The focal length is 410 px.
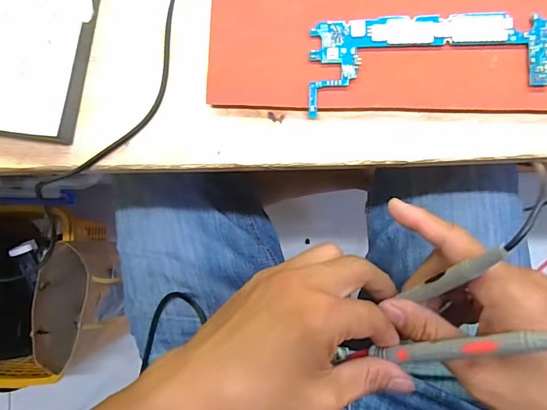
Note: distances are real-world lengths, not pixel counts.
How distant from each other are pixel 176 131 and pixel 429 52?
0.169 m

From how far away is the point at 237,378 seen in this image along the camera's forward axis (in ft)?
0.636

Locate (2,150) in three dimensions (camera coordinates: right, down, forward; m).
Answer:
(-0.187, -0.038, 0.283)

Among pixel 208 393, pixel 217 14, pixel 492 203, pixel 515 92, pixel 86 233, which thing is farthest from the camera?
pixel 86 233

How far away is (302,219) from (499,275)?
2.501ft

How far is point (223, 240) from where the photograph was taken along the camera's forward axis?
474 mm

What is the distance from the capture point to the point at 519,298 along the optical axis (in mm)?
199

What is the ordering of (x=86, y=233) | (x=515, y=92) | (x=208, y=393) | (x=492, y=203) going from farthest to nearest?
(x=86, y=233) > (x=492, y=203) > (x=515, y=92) > (x=208, y=393)

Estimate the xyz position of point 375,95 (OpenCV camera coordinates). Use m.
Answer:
(0.064, -0.068, 0.251)

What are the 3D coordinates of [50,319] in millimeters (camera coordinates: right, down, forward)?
(-393, 202, 730)

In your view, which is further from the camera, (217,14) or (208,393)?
(217,14)

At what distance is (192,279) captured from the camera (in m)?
0.441

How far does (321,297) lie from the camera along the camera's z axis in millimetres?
194

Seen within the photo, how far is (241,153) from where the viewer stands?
0.877 feet

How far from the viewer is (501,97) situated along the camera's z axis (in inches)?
9.57

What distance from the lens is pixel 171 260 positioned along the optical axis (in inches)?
17.65

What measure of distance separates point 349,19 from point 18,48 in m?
0.228

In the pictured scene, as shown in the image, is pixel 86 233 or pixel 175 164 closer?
pixel 175 164

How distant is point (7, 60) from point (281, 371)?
0.914ft

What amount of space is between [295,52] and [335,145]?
65 millimetres

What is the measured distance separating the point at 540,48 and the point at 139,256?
0.404m

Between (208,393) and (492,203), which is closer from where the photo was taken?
(208,393)

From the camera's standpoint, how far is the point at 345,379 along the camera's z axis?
21.5cm
